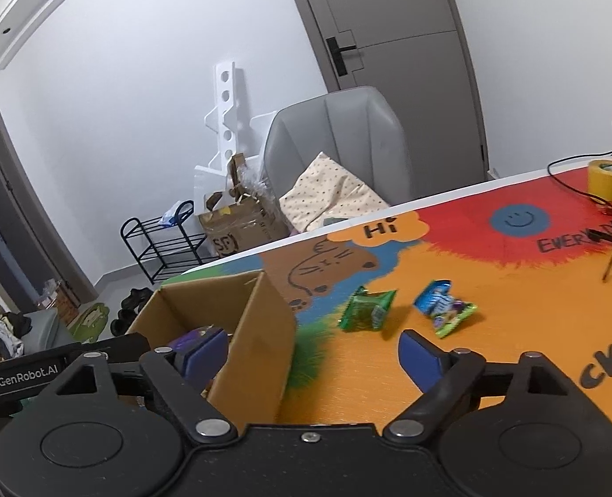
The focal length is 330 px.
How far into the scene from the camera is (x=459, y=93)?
1.65 metres

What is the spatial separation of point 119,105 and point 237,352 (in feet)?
7.32

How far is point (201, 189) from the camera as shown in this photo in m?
1.80

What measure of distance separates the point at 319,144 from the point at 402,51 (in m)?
1.03

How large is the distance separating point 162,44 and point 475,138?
202.2 cm

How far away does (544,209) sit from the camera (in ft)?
1.32

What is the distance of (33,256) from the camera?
7.427 ft

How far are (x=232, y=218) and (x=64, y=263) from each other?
1.77 m

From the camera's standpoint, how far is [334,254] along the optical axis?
500mm

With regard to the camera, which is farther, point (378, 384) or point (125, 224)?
point (125, 224)

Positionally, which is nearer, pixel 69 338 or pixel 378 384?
pixel 378 384

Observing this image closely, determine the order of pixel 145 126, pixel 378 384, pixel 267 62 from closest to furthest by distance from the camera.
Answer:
pixel 378 384 < pixel 267 62 < pixel 145 126

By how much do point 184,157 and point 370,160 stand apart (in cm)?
142.1

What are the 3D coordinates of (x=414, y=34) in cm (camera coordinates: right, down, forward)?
(60.4, -120.8, 150.4)

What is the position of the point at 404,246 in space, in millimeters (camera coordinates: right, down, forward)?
(139, -4, 456)

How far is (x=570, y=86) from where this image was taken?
74.8 centimetres

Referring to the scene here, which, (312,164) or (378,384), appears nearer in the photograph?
(378,384)

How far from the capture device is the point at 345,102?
1.01 metres

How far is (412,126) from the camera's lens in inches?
70.93

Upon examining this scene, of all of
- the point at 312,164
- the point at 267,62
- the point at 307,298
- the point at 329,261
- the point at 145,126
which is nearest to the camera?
the point at 307,298

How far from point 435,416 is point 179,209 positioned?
203.0 centimetres

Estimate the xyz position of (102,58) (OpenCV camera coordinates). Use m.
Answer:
(-1.363, -1.279, 1.624)

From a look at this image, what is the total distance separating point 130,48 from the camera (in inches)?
63.07
